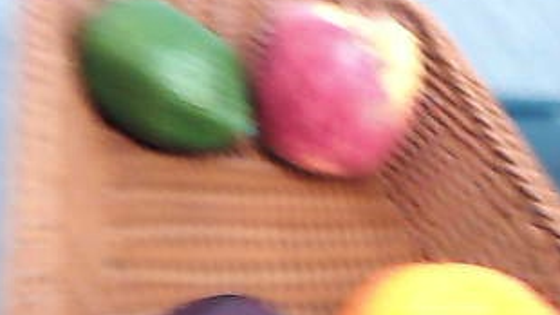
**Question:** Width across the dark green fruit, please. I need it in mm. Answer in JSON.
**Answer:** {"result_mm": 56}

**Question:** What would the dark green fruit measure tip to tip? I need it in mm. Answer in JSON.
**Answer:** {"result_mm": 86}

**Question:** Estimate the camera's range to the dark green fruit. I need it in mm. Answer in JSON.
**Answer:** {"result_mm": 338}

**Question:** Distance of the basket from the lens? I need it in mm. Answer in JSON.
**Answer:** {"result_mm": 326}

